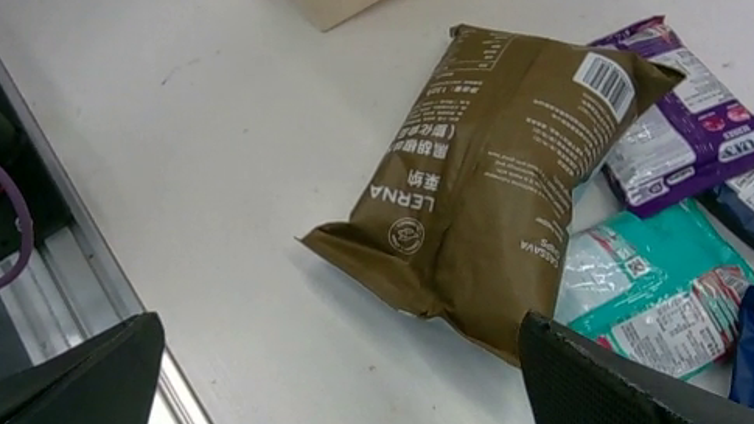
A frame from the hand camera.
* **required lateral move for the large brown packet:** right
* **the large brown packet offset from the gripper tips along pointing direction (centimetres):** 18.3
